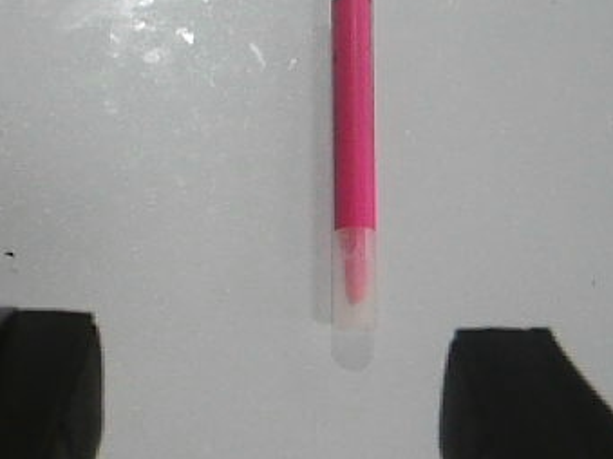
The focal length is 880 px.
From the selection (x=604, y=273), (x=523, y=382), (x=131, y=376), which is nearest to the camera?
(x=523, y=382)

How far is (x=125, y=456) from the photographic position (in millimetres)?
299

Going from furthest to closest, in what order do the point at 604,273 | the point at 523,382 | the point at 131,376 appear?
the point at 604,273 > the point at 131,376 > the point at 523,382

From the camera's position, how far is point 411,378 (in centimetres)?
31.8

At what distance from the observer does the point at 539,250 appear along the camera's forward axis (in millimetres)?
336

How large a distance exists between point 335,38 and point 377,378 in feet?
0.416

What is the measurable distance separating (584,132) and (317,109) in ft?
0.348

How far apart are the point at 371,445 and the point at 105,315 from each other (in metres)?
0.102

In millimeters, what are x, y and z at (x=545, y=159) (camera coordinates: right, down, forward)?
(92, -27, 344)

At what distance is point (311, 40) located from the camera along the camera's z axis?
0.342 m

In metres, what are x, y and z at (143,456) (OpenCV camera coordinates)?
(-0.054, 0.075, 0.300)

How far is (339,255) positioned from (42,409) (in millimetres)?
232

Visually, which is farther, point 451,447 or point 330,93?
point 330,93

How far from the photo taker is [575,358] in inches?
12.93

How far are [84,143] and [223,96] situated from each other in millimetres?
54

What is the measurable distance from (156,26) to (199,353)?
12.5 centimetres

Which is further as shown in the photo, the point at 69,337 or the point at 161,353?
the point at 161,353

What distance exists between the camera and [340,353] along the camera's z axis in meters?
0.316

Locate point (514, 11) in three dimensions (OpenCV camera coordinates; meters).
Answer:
(0.084, -0.088, 0.357)

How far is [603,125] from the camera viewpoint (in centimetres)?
35.1

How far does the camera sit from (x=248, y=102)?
33.3 cm

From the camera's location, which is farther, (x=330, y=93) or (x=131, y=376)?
(x=330, y=93)

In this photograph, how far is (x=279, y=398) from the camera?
1.017 feet
